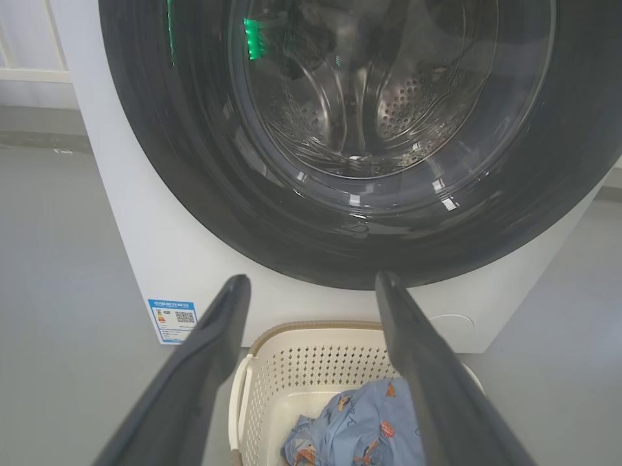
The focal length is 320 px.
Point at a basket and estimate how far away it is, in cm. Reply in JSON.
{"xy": [314, 360], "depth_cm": 48.8}
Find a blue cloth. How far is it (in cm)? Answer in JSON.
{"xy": [363, 432], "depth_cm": 35.8}
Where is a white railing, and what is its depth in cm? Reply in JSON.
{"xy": [9, 72], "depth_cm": 90.8}
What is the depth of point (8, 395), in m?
0.441
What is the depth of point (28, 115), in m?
1.007
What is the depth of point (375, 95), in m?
0.355
